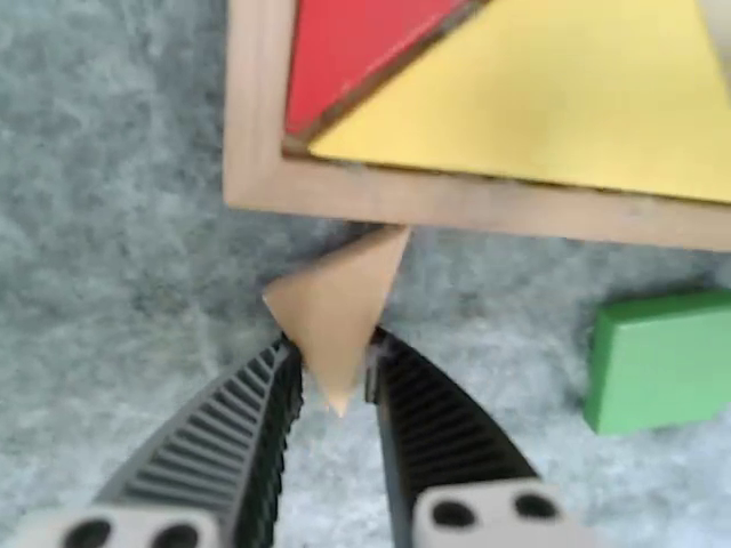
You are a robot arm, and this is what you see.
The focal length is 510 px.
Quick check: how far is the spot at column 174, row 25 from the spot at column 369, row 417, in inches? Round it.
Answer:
4 inches
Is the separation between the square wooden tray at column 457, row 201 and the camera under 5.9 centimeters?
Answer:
No
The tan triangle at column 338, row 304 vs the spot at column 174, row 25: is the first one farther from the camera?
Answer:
Yes
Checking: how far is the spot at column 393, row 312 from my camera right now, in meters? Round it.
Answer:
0.12 meters
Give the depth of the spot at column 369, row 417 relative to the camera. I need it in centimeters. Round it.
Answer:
13 centimeters
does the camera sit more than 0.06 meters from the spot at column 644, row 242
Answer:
Yes
